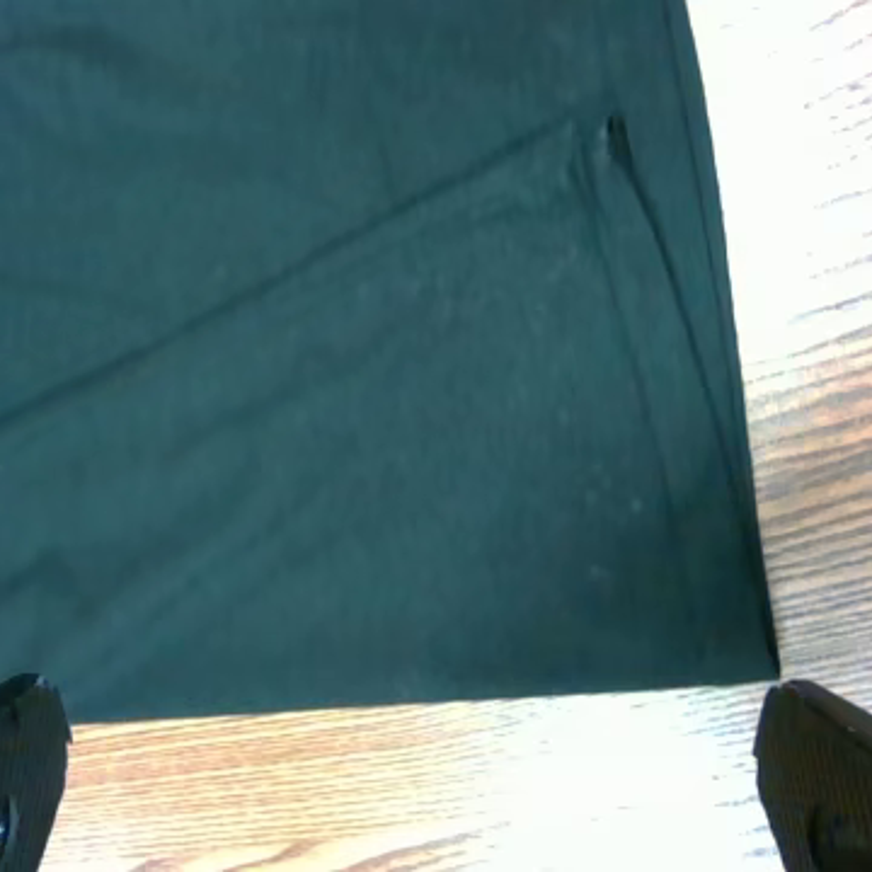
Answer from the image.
What's the spacing between the jaw tips and the dark cloth near (192, 362)? 22.2 cm
